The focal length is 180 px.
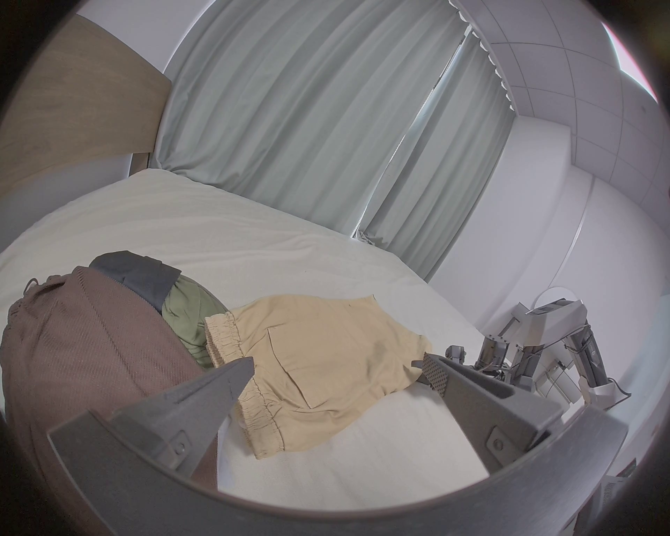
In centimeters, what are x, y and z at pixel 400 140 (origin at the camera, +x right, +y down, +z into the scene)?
(47.3, -92.9, 110.5)

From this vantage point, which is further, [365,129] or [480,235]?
[480,235]

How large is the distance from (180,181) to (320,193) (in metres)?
0.829

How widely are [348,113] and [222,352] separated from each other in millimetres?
1284

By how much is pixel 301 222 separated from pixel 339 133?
2.001 feet

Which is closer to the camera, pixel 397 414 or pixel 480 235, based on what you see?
pixel 397 414

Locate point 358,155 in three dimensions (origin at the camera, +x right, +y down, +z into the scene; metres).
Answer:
(0.160, -0.753, 1.085)

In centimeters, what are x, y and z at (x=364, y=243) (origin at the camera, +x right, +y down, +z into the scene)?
(25.0, -21.2, 150.1)

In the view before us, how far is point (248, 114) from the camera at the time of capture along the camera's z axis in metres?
0.725

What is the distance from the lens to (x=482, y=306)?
5.326ft

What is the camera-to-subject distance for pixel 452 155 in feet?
4.261

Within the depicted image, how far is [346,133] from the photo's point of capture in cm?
97.0

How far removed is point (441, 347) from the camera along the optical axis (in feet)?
1.697

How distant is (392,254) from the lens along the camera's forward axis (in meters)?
1.699

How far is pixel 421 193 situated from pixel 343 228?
2.483ft

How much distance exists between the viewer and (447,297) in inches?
75.90

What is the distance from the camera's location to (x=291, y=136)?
0.888m

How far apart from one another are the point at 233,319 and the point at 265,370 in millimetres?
70

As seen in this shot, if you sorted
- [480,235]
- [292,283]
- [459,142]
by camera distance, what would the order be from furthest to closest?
1. [480,235]
2. [459,142]
3. [292,283]

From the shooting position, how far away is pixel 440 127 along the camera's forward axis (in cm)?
108.9

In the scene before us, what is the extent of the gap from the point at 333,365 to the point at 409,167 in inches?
58.09

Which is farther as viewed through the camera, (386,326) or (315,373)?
(386,326)

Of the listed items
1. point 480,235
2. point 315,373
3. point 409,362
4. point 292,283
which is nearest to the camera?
point 315,373
